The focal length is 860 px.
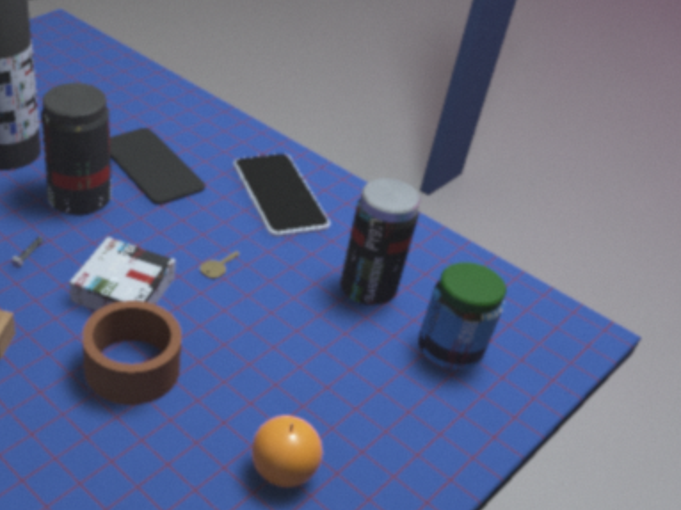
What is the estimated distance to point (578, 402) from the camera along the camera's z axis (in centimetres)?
90.1

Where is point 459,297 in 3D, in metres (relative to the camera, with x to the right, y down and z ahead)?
(0.109, 0.041, 0.845)

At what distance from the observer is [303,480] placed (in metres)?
0.736

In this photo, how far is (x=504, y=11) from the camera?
225.8 centimetres

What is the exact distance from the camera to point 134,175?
106.2 centimetres

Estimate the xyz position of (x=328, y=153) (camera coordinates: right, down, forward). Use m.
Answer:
(-0.044, -0.301, 2.604)

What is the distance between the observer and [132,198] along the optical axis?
103.9 centimetres

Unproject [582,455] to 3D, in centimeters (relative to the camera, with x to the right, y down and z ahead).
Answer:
(48.6, 41.5, 187.3)

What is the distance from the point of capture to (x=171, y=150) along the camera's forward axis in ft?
3.669

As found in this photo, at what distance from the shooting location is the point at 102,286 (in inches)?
34.23

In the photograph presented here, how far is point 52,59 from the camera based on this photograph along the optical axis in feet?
4.172

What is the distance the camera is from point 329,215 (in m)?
1.071
